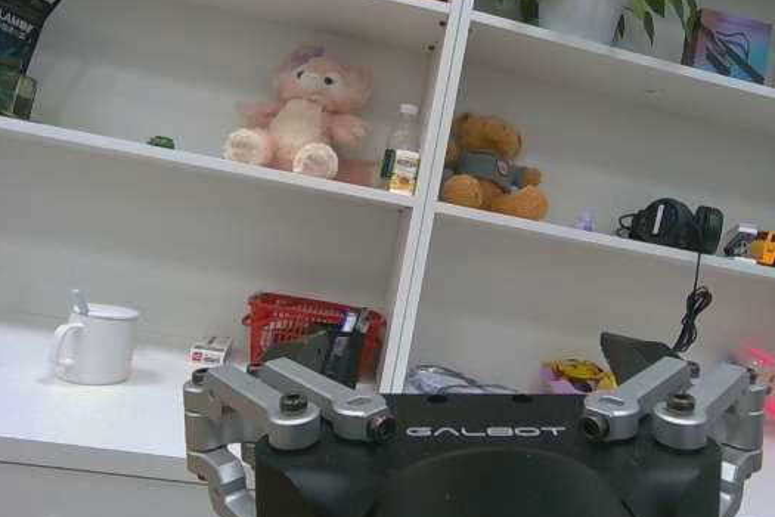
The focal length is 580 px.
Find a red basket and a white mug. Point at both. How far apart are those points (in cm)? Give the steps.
Red basket: pixel (304, 322), depth ≈ 100.0 cm
White mug: pixel (98, 343), depth ≈ 76.6 cm
Gap across the image ≈ 22.4 cm
Depth gap = 100.0 - 76.6 = 23.4 cm
Distance = √(gap across the image² + depth gap²) = √(22.4² + 23.4²) = 32.4 cm
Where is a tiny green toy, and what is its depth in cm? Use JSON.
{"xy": [158, 142], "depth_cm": 96.8}
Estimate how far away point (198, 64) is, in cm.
115.8
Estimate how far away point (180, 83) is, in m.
1.15
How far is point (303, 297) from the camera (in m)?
1.18
